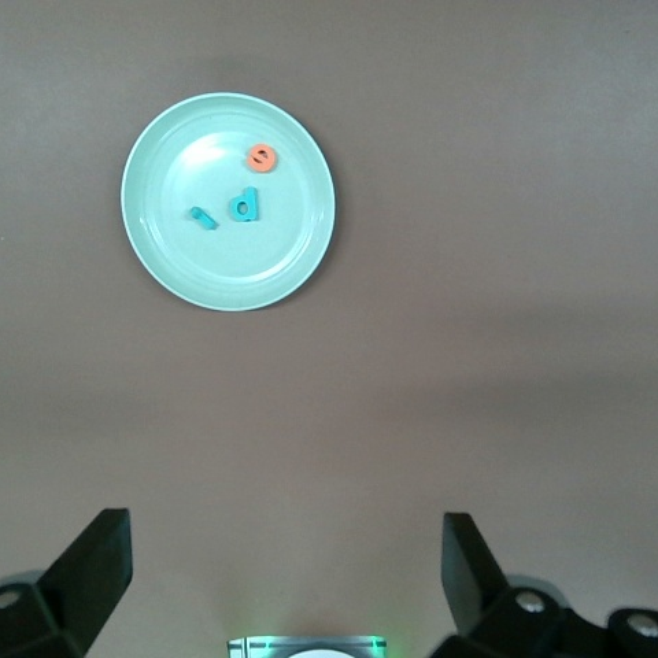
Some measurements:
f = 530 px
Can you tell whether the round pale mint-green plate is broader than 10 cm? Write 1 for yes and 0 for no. 1
